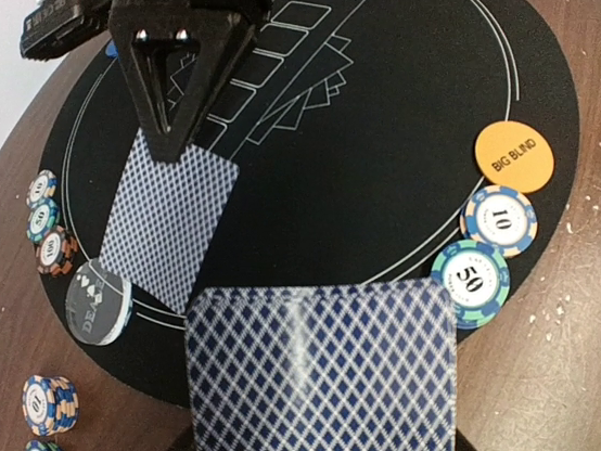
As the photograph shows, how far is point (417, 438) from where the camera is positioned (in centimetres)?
6.1

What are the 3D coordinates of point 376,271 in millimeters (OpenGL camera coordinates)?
(39, -24, -184)

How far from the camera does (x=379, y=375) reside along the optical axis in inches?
2.60

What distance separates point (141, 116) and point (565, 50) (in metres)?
0.293

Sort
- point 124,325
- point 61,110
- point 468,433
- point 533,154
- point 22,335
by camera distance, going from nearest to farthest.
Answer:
point 468,433 < point 533,154 < point 124,325 < point 22,335 < point 61,110

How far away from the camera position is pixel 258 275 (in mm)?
201

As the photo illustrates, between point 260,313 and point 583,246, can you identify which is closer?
point 260,313

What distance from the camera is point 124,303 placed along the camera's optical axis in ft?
0.703

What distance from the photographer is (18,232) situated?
289 mm

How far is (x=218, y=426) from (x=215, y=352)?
0.016 meters

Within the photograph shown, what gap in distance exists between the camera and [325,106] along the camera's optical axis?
0.767 feet

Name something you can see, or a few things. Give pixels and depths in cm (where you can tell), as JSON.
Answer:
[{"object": "orange BIG BLIND disc", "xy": [514, 155], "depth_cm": 18.2}, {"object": "clear dealer disc", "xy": [101, 301]}, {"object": "single card", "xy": [169, 226], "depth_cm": 16.8}, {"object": "black mat", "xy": [397, 108], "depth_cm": 21.9}]

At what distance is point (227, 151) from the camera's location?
0.792ft

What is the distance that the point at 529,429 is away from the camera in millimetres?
134

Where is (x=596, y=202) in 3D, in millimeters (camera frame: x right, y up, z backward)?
(171, 15, -164)

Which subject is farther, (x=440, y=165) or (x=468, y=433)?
(x=440, y=165)

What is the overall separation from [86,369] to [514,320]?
0.269 meters

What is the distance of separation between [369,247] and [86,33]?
0.202 metres
